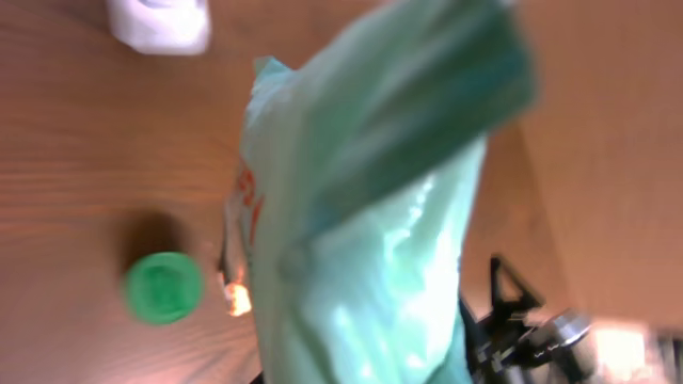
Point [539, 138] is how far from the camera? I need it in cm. 87.7 cm, roughly.
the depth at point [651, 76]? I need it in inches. It's about 26.9 in away.
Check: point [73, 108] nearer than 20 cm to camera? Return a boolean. False
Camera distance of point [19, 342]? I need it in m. That's 0.321 m.
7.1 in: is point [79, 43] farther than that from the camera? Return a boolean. True
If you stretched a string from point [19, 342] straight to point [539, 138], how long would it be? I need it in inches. That's roughly 39.9 in.
